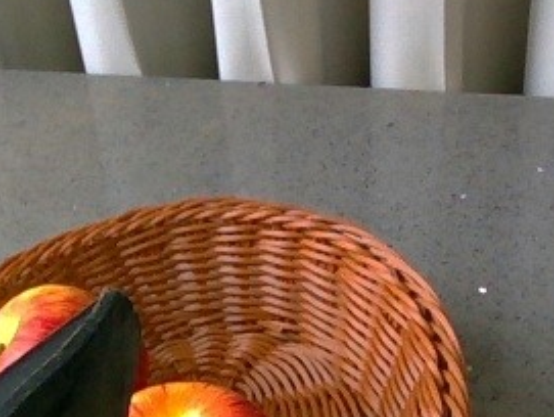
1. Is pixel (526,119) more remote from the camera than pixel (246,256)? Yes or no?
yes
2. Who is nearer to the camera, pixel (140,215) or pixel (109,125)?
Checking pixel (140,215) against pixel (109,125), the one with less depth is pixel (140,215).
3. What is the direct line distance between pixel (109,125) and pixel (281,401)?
The distance from pixel (109,125) to pixel (281,401) is 348 mm.
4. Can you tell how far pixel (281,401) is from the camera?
The image puts pixel (281,401) at a depth of 393 mm.
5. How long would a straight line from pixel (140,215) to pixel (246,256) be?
The 3D distance between pixel (140,215) and pixel (246,256) comes to 58 mm.
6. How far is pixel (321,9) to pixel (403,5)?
Measured in 3D, the distance from pixel (321,9) to pixel (403,5) is 74 mm.
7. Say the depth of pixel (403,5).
Pixel (403,5) sits 623 mm from the camera.
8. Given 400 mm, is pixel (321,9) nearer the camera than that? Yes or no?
no
